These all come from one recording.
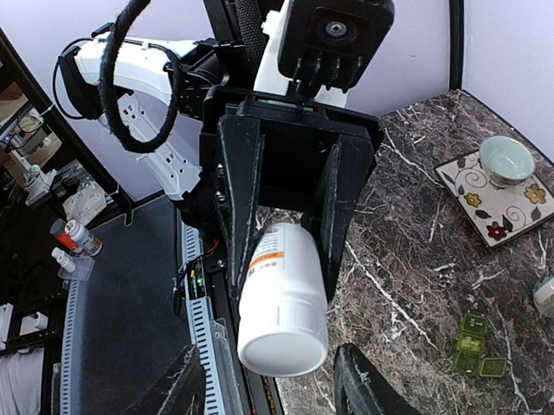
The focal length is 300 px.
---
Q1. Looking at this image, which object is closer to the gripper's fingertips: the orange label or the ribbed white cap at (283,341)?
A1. ribbed white cap

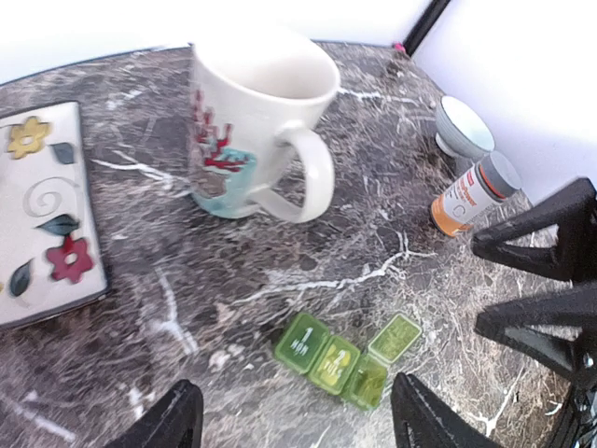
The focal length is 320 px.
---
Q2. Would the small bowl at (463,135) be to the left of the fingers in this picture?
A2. no

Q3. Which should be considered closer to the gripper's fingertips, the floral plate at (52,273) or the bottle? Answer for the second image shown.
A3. floral plate

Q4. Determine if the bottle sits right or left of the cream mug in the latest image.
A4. right

